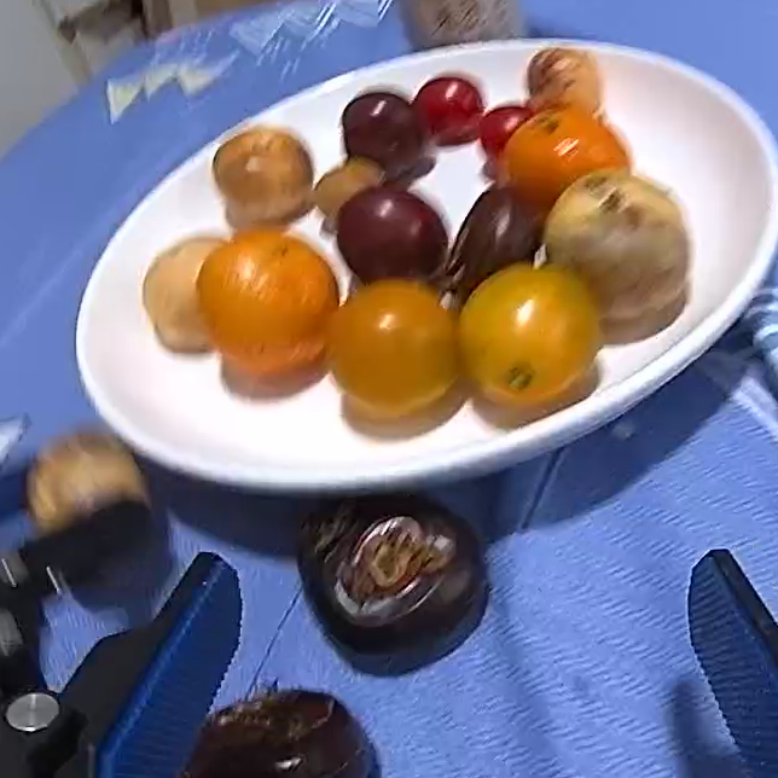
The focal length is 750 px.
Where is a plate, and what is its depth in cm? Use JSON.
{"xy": [687, 131], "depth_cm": 26.8}
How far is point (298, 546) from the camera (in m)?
0.179
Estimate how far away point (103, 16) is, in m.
1.337
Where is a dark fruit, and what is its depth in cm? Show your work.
Position in the image: (392, 234)
Edge pixels: (336, 236), (446, 230)
Span in pixels = √((446 - 336)² + (236 - 230)²) = 110 px
True span ≈ 3.6 cm
Distance = focal length × true span / span in pixels = 750 × 3.6 / 110 = 24.5 cm
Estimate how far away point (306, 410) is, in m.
0.227
